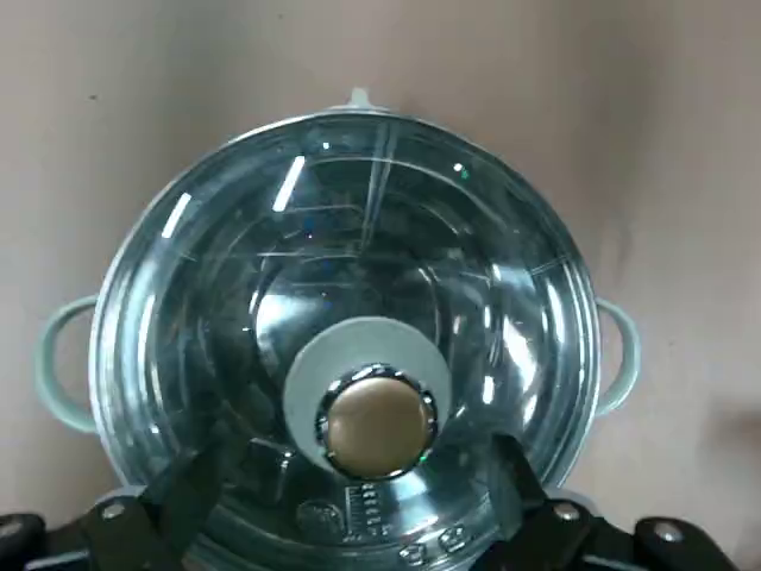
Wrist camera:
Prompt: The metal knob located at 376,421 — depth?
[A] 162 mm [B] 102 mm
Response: A

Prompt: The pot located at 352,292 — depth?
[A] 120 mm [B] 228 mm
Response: B

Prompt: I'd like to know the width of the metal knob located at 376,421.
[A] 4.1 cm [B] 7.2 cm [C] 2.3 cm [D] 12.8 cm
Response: A

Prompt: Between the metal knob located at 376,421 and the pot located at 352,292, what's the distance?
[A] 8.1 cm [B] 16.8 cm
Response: A

